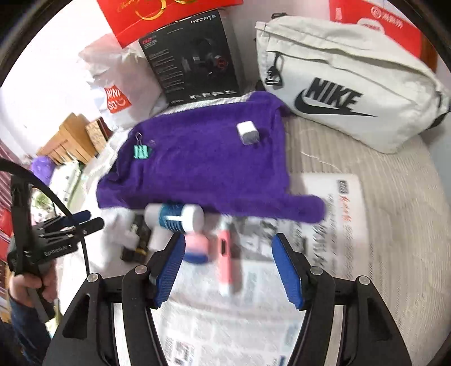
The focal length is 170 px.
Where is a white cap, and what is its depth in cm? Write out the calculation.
Pixel: (193, 220)
Endpoints: (192, 204), (192, 231)
Apparent size = 231 - 204 = 27 px
True size ≈ 3.3 cm
Distance = focal length · true size / apparent size = 170 · 3.3 / 27 = 20.8 cm
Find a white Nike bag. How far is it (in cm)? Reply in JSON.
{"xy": [346, 78], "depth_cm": 17.5}
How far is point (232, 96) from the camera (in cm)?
39.3
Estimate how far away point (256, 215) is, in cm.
20.9
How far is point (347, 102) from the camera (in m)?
0.197
